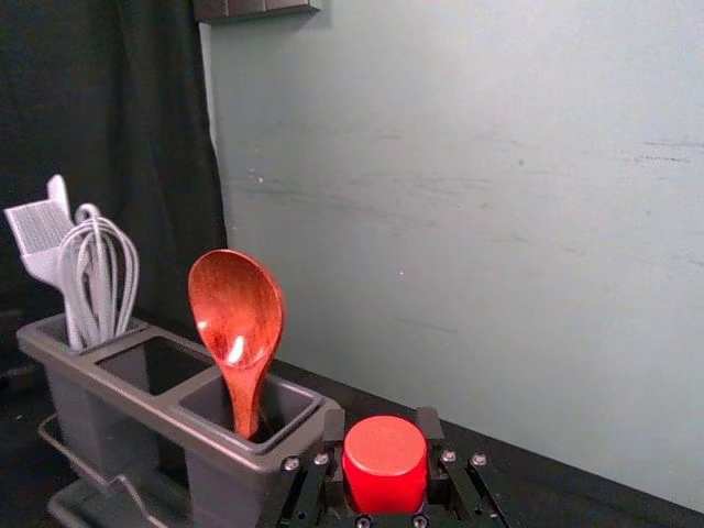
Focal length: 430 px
<question>For my depth test, please say which of the spot at (454, 116) and the spot at (113, 50) is the farther object. Use a full sentence.</question>
<answer>Given the spot at (454, 116) and the spot at (113, 50), the farther one from the lens is the spot at (113, 50).</answer>
<question>For my depth test, please say which of the spot at (494, 120) and the spot at (293, 223) is the farther object. Use a full sentence.</question>
<answer>Given the spot at (494, 120) and the spot at (293, 223), the farther one from the lens is the spot at (293, 223).</answer>
<question>please estimate depth for the dark curtain at (100, 122)
Use a full sentence.</question>
<answer>The dark curtain at (100, 122) lies at roughly 77.5 cm from the camera.</answer>
<question>Kindly provide the distance between the dark curtain at (100, 122) and the spot at (293, 223). Use a full sentence.</question>
<answer>As the crow flies, the dark curtain at (100, 122) to the spot at (293, 223) is 39.1 cm.</answer>
<question>What's the depth to the spot at (17, 268)? Use a full sentence.</question>
<answer>From the viewpoint of this photo, the spot at (17, 268) is 75.7 cm away.</answer>
<question>Given 200 cm, is the spot at (120, 158) nearer the camera than that? True or false?</question>
<answer>True.</answer>
<question>the camera and the spot at (440, 343) less than 200 cm apart? True or false?</question>
<answer>True.</answer>
